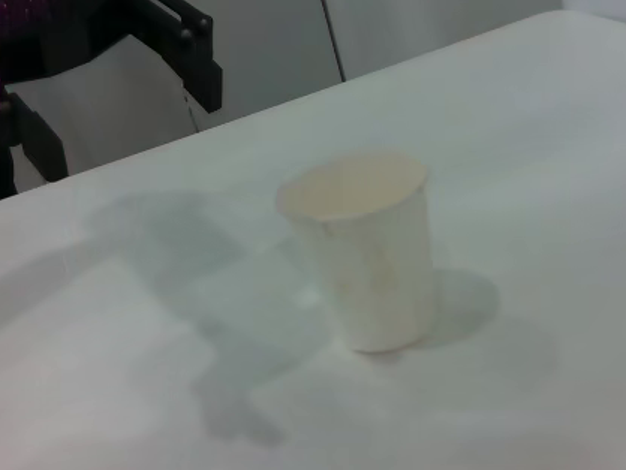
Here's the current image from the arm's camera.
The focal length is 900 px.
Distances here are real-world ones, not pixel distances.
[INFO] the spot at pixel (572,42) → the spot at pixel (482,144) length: 19.6 cm
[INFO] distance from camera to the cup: 40.4 cm
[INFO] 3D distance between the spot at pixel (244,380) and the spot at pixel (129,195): 29.6 cm
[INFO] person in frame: nope
